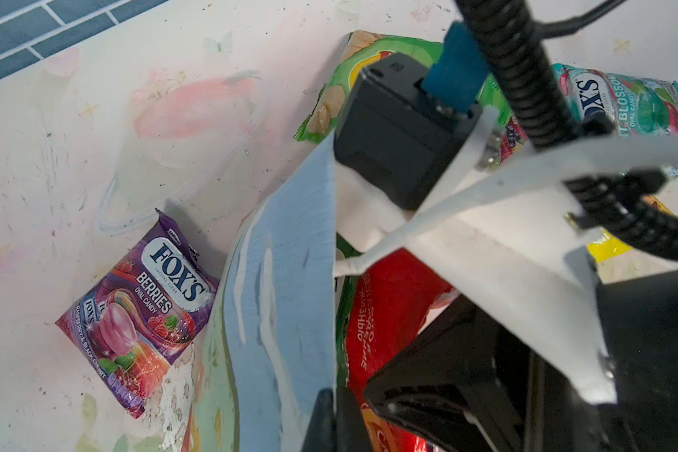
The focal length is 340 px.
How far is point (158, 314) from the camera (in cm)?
34.4
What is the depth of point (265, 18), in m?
0.487
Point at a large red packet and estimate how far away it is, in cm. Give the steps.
Location: (133, 323)
Edge pixels: (105, 275), (185, 347)
Apparent size = √((185 - 105)² + (347 - 275)²) = 108 px
Actual size ≈ 11.8 cm
Distance = focal length · actual size / apparent size = 340 · 11.8 / 108 = 37.1 cm
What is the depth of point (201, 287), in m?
0.356
